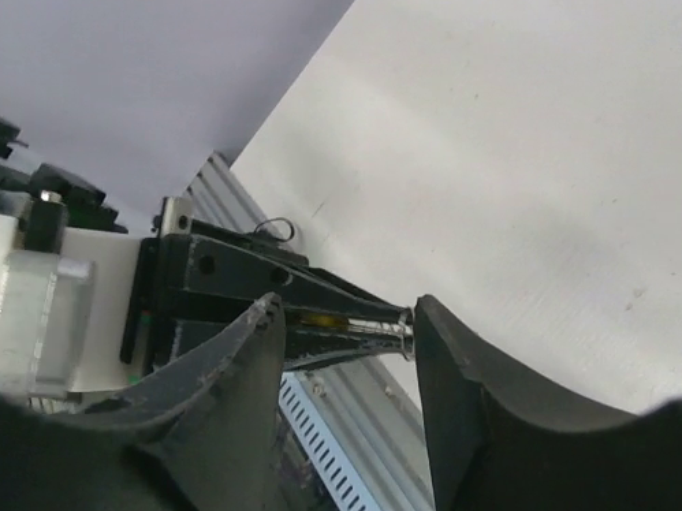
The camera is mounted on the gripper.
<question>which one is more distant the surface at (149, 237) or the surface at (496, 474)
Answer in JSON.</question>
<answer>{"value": "surface at (149, 237)"}</answer>
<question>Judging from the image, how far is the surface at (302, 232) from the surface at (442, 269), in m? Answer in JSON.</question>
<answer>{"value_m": 0.207}</answer>
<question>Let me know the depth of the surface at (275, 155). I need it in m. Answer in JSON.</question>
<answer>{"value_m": 0.743}</answer>
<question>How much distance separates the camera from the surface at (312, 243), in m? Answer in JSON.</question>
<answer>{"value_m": 0.645}</answer>
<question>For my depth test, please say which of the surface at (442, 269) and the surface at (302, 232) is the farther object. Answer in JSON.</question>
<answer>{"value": "surface at (302, 232)"}</answer>
